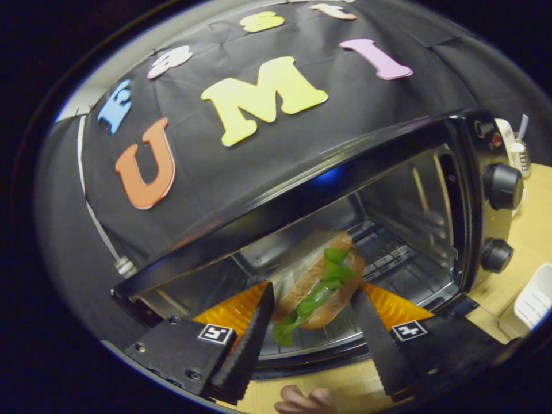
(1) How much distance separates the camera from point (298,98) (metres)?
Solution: 0.470 metres
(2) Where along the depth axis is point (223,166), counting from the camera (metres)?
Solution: 0.539 metres
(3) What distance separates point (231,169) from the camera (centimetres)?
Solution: 53.9 centimetres
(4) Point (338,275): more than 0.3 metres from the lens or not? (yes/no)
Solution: no
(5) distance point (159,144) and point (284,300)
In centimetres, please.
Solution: 68.5 centimetres
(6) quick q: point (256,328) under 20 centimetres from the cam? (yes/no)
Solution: yes
